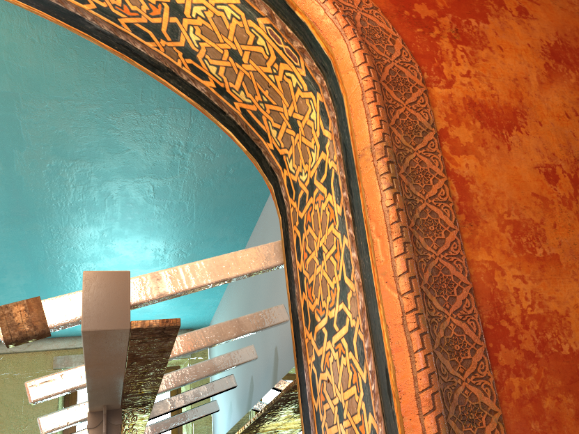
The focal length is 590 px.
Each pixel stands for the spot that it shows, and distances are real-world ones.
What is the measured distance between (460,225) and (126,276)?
1.43 metres

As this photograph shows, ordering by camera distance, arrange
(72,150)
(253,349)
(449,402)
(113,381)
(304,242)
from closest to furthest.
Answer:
1. (449,402)
2. (304,242)
3. (113,381)
4. (72,150)
5. (253,349)

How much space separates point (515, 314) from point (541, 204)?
1.81ft

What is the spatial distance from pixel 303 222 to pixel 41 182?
3369 mm

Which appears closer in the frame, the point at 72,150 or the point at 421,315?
the point at 421,315

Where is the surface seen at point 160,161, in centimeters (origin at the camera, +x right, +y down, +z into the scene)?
(-106, -46, 541)

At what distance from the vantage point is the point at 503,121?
252 cm

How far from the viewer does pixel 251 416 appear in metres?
6.42

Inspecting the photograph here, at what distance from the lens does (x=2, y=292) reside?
7.55 meters

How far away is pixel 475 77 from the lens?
2.60m

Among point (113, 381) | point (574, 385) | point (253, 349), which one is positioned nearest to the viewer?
point (574, 385)

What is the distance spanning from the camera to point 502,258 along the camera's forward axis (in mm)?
2177

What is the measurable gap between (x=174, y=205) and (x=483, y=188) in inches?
166

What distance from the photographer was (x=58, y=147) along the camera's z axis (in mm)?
5102

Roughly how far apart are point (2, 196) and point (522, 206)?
15.5 ft

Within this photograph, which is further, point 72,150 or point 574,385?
point 72,150

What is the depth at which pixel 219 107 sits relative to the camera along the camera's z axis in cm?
341

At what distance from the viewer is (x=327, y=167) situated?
8.49ft

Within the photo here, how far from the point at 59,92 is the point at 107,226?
2063mm

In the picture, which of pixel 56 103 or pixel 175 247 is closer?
pixel 56 103

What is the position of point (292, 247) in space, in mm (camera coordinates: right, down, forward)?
(24, 156, 3074)

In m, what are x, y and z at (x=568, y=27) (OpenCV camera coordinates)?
(1.46, -1.02, 2.99)

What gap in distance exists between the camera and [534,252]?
2229mm
